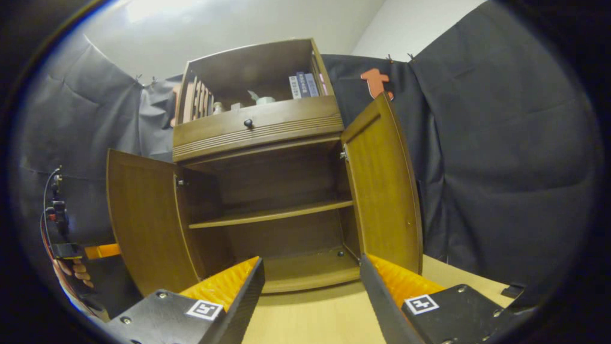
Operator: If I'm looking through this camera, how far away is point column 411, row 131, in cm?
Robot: 98.5 cm.
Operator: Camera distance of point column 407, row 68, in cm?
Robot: 108.1 cm.
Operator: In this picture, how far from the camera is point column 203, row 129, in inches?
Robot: 20.5 in.
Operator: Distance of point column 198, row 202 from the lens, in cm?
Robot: 64.2 cm.
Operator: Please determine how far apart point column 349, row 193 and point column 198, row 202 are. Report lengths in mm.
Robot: 559 mm.
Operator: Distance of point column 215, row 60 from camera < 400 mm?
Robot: No.
